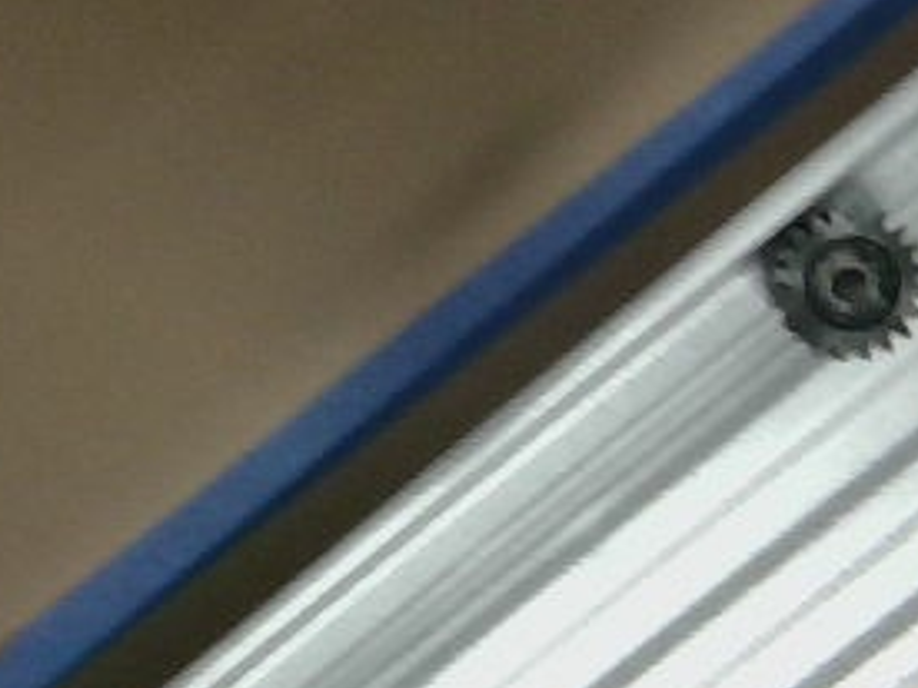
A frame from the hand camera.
How broad is the gear? Roughly is fine.
around 2 centimetres
Can you tell how far the gear is from the camera? Roughly is fine.
around 21 centimetres
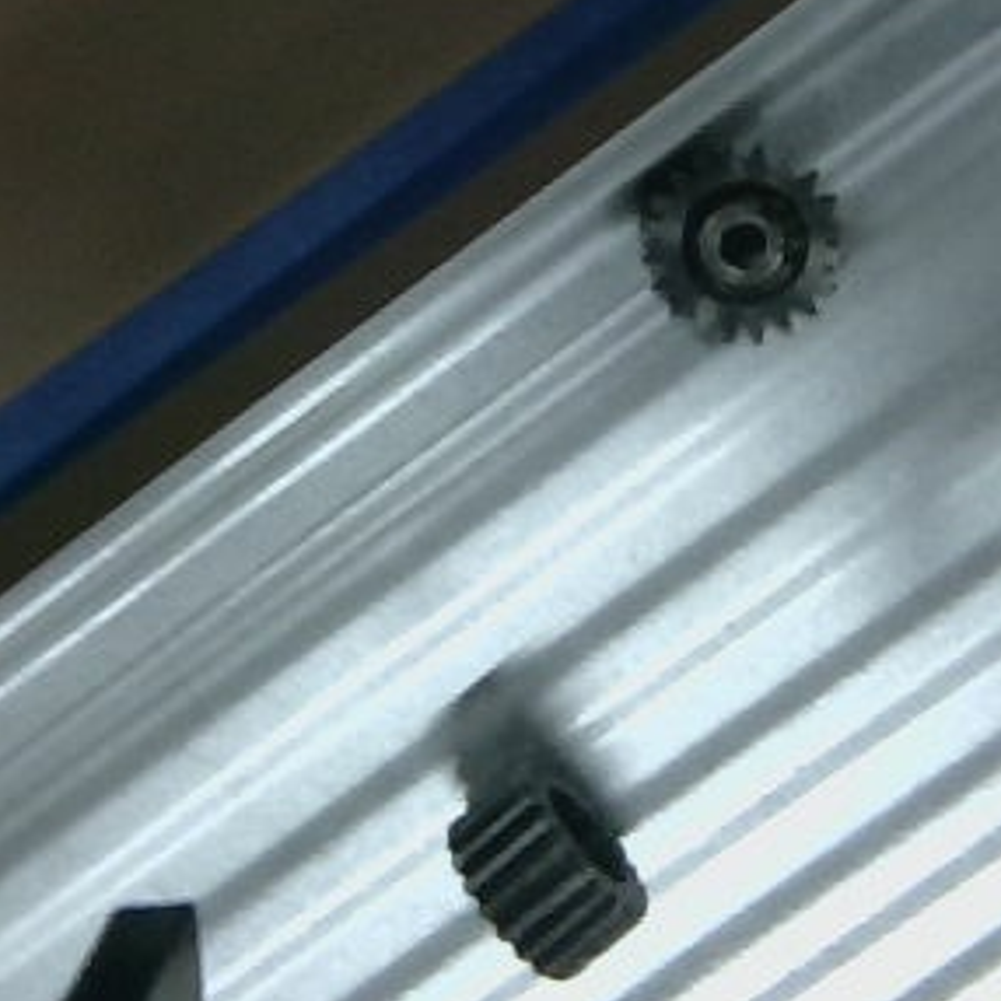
Can you tell how far the gear at (x=736, y=229) is from the camera? Roughly is fine.
around 17 centimetres
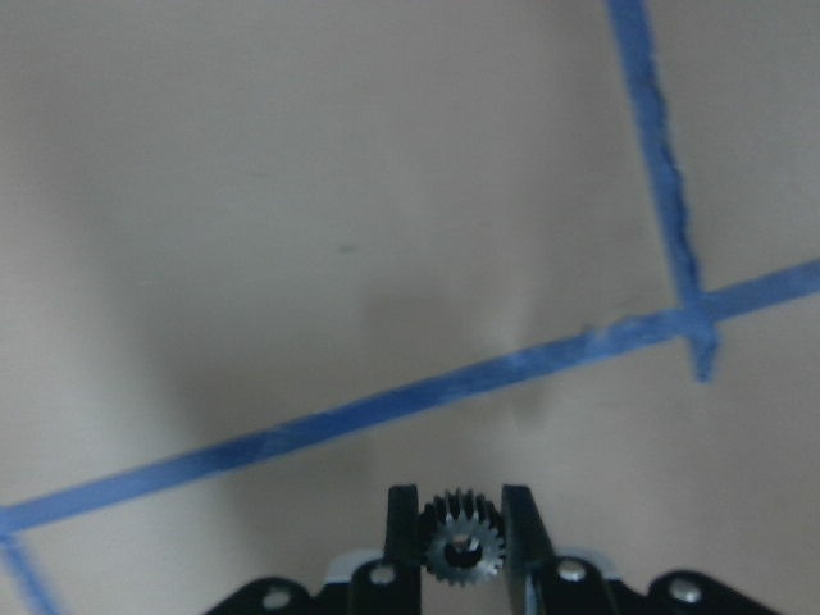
Can you tell how far the gear is from the camera? Roughly is fine.
around 14 centimetres
